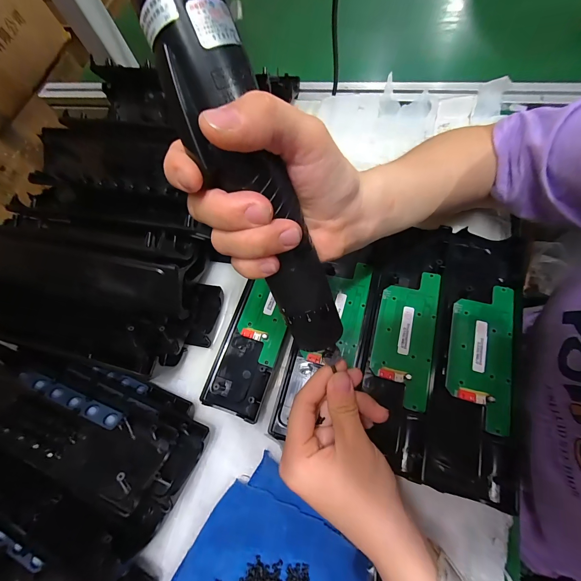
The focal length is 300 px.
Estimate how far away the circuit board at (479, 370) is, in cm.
28.0
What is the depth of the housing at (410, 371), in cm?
30.5
